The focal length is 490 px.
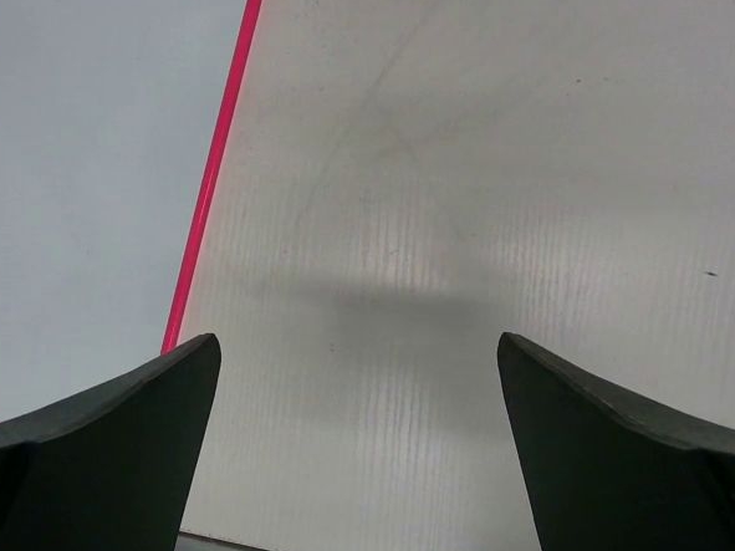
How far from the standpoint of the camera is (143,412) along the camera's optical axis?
98 millimetres

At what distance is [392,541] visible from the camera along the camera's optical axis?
0.255 m

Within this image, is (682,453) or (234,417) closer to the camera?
(682,453)

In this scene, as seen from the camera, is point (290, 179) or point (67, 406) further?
point (290, 179)

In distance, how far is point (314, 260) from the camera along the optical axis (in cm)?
26.1

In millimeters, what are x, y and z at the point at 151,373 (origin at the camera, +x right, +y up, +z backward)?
(-48, -22, -107)

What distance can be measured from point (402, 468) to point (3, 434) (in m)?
0.211

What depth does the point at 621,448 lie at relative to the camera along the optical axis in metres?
0.080

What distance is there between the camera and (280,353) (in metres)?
0.265

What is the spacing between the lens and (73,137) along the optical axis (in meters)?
0.286

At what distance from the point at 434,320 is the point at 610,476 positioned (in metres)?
0.167

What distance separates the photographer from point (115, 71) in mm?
280

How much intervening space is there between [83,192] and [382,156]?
179mm

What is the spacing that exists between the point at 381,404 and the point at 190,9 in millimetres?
242

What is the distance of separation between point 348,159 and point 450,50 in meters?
0.075

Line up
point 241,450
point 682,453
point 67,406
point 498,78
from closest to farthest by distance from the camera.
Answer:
point 682,453
point 67,406
point 498,78
point 241,450

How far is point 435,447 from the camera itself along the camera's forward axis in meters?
0.251

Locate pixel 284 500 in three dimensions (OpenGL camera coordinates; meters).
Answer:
(-0.047, -0.126, -0.266)

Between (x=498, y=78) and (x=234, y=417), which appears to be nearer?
(x=498, y=78)

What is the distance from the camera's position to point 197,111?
27.2 cm

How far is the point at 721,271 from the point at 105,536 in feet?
0.857

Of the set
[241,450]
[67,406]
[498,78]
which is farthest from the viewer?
[241,450]

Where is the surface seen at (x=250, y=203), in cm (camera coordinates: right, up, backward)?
(-6.4, 3.9, -26.7)
